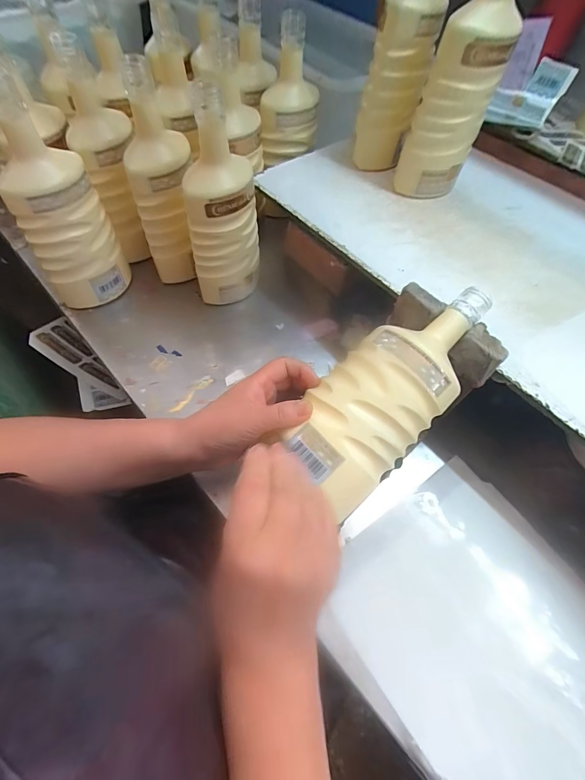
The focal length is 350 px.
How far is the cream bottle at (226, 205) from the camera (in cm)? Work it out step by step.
Endpoints: (209, 82), (226, 305)
True size ≈ 27.3 cm
Apparent size = sqrt((226 - 209)^2 + (305 - 82)^2) = 224 px
Distance from the camera = focal length * true size / apparent size = 350 * 27.3 / 224 = 42.7 cm
